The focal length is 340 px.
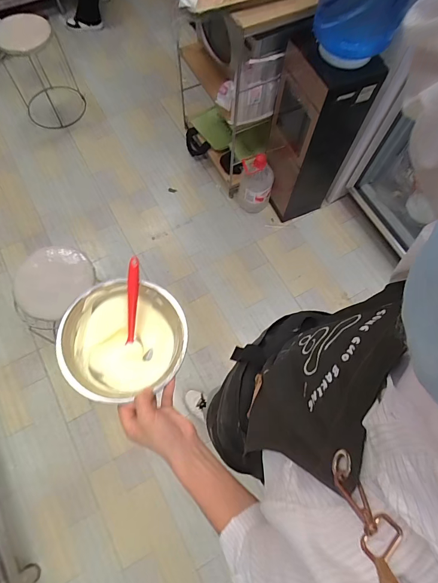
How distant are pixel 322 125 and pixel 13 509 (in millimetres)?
1796

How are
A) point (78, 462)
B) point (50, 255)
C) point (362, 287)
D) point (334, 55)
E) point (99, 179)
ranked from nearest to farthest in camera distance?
point (334, 55), point (50, 255), point (78, 462), point (362, 287), point (99, 179)

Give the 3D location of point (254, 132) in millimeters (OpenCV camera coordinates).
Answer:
(150, -681, 1447)

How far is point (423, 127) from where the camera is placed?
0.286 meters

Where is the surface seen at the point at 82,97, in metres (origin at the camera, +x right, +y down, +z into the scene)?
(-0.829, -1.182, 2.054)

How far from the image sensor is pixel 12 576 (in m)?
1.119

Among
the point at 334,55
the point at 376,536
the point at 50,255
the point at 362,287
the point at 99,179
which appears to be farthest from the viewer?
the point at 99,179

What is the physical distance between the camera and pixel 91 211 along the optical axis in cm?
173.2

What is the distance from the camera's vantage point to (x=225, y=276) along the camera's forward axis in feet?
5.444

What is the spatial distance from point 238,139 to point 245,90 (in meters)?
0.249

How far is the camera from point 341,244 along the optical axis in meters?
1.680

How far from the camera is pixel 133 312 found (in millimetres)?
546

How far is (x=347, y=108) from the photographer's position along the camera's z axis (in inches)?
45.86

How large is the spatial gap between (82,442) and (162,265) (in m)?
0.848

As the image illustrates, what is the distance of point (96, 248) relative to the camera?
172.5cm

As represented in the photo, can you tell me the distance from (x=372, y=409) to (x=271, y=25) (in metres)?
1.245

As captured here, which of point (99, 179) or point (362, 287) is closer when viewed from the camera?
point (362, 287)

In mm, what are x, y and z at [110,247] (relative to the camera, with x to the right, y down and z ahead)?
(-557, -226, 1730)

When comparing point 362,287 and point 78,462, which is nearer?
point 78,462

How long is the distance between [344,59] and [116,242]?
1233mm

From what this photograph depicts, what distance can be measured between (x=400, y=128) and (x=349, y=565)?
4.986 feet

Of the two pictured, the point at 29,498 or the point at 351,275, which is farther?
the point at 351,275

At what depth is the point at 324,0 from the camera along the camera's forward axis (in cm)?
91.4
